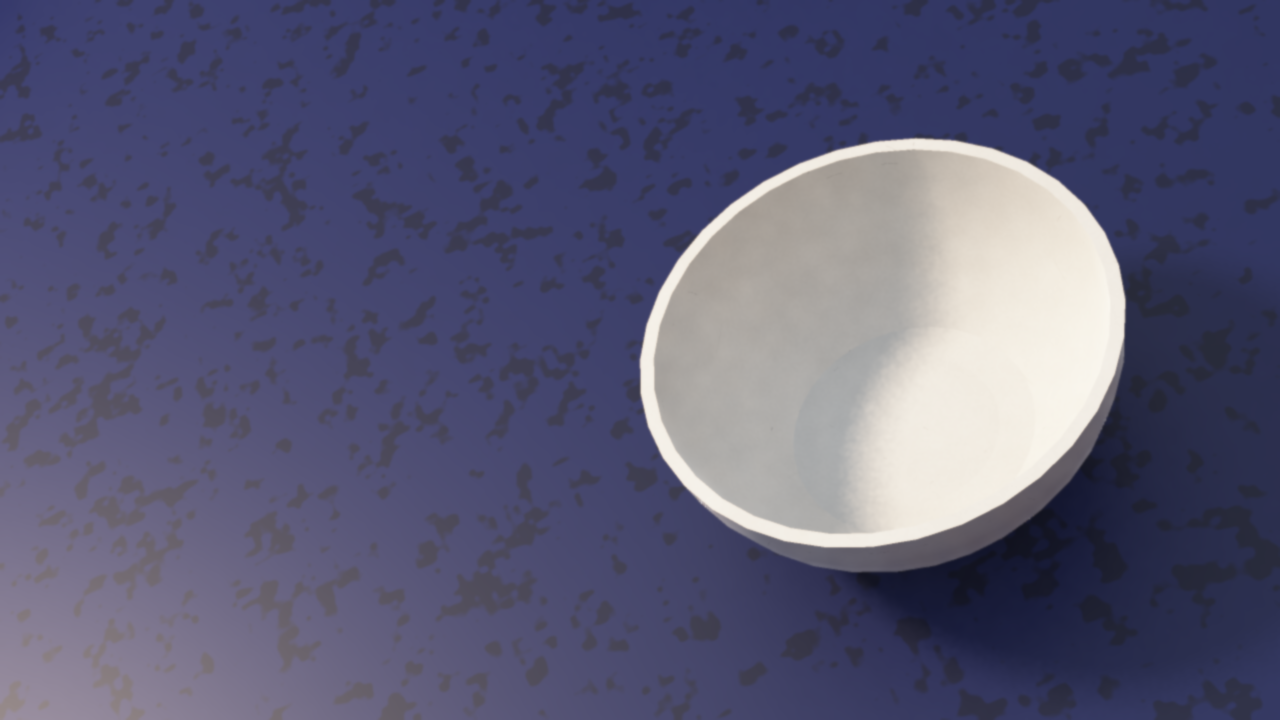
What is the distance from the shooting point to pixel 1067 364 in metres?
0.451

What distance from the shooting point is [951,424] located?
463 millimetres

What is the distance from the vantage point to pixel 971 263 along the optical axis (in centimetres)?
47.1

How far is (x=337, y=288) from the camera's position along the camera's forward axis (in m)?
0.553

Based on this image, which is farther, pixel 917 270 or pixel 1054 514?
pixel 917 270

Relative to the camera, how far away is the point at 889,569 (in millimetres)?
419

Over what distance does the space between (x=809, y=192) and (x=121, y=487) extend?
0.660 feet

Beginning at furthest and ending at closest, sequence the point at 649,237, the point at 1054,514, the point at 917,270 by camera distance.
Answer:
the point at 649,237 → the point at 917,270 → the point at 1054,514

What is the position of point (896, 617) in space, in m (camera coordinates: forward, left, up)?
(0.445, -0.056, -0.056)

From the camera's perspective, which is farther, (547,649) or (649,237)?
(649,237)

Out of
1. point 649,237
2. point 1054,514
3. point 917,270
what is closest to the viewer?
point 1054,514

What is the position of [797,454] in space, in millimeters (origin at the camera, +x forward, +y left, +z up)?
(471, -36, -22)

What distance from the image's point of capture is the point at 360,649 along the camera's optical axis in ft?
1.589

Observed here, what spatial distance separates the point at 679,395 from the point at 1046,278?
0.282 feet

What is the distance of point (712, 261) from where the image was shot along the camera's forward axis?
18.36 inches

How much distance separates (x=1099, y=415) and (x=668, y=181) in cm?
16.3

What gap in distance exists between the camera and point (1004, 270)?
46.6 centimetres

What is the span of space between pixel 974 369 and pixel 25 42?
349mm

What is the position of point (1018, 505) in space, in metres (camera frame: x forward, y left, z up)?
(0.406, -0.075, -0.029)

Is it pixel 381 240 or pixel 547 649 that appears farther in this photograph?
pixel 381 240

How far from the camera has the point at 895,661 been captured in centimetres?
43.9

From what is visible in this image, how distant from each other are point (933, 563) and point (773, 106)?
16.5 cm

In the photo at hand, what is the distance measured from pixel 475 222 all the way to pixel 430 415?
0.061m
